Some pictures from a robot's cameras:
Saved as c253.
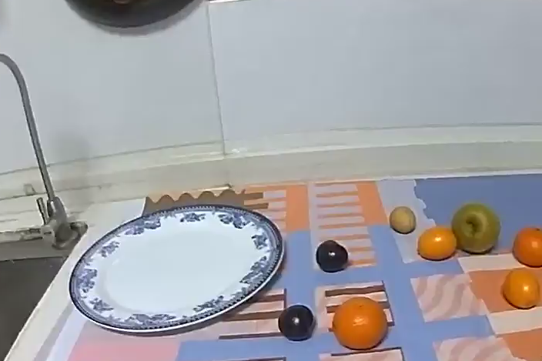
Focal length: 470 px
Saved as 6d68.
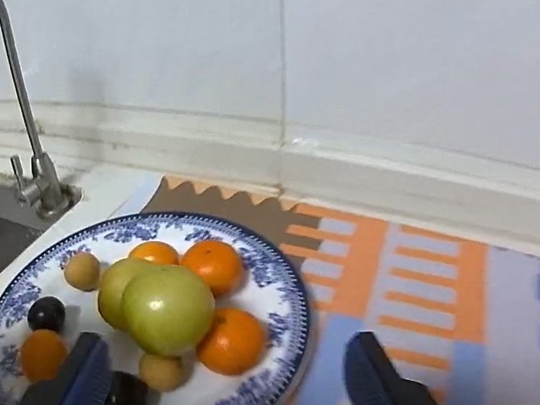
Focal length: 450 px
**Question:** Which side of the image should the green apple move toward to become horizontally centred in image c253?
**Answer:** left

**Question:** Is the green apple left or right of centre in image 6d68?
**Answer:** left

